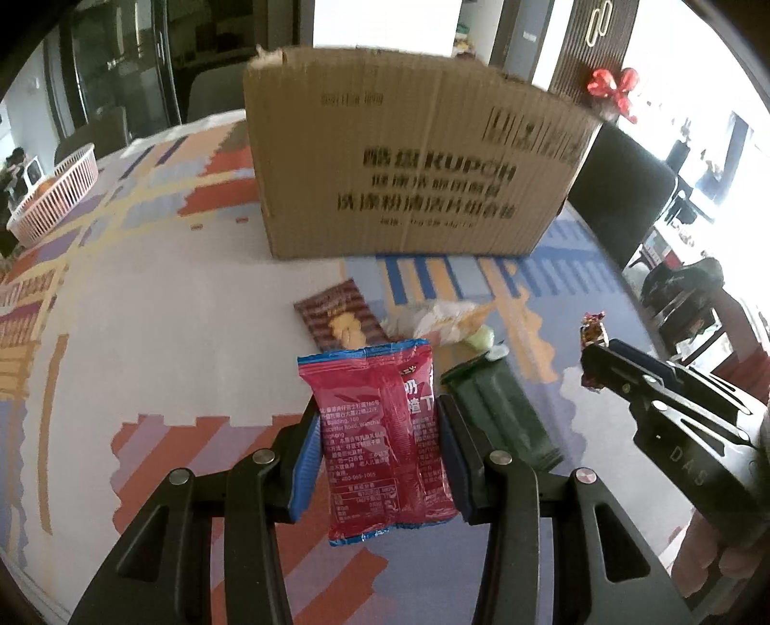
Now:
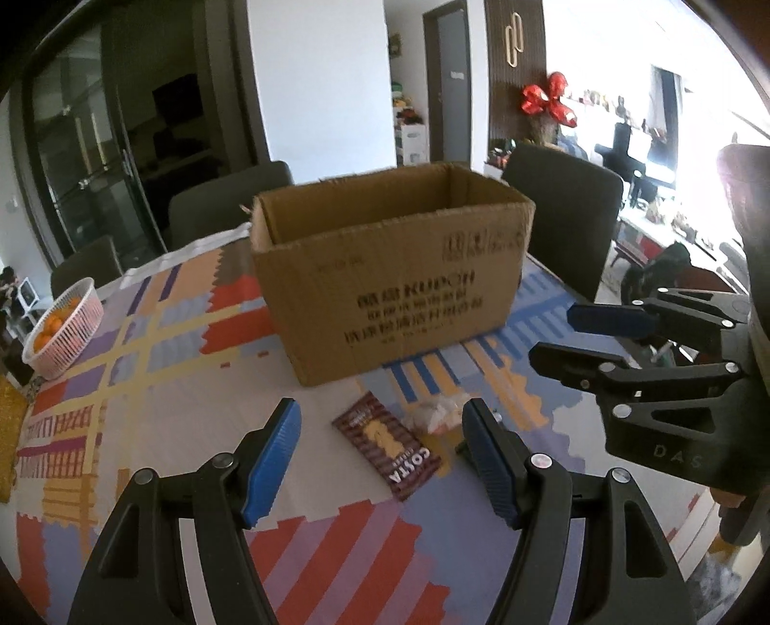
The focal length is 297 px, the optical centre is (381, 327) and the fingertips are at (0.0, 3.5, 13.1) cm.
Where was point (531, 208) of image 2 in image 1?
[596, 126]
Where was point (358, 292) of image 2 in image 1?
[368, 142]
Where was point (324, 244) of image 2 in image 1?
[338, 69]
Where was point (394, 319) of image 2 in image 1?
[404, 195]
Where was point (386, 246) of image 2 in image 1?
[417, 91]
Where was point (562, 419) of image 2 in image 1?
[572, 385]
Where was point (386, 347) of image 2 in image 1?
[385, 230]
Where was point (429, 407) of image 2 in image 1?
[421, 309]
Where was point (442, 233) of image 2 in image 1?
[491, 103]
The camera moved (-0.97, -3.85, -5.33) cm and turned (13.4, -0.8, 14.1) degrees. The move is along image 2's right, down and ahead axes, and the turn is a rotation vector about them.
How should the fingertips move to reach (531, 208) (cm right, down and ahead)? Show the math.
Match in image 1: (596, 126)
Lens distortion: too large to triangulate
Depth: about 21.1 cm
Right of the camera: about 12.6 cm
Down from the camera: about -9.9 cm
From the fingertips = (right, down, depth) - fingertips = (12.6, -9.9, 21.1) - (0.0, 3.5, 13.1) = (12.6, -13.4, 8.0) cm
Between the fingers? no
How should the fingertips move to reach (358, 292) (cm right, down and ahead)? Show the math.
Match in image 1: (368, 142)
Lens distortion: too large to triangulate
Depth: about 21.8 cm
Right of the camera = (x - centre x) * depth / focal length = (358 - 381) * 21.8 / 297 = -1.7 cm
Down from the camera = (y - centre y) * depth / focal length = (292 - 327) * 21.8 / 297 = -2.6 cm
From the fingertips = (right, down, depth) - fingertips = (-1.7, -2.6, 21.8) - (0.0, 3.5, 13.1) = (-1.7, -6.1, 8.7) cm
Between the fingers? no
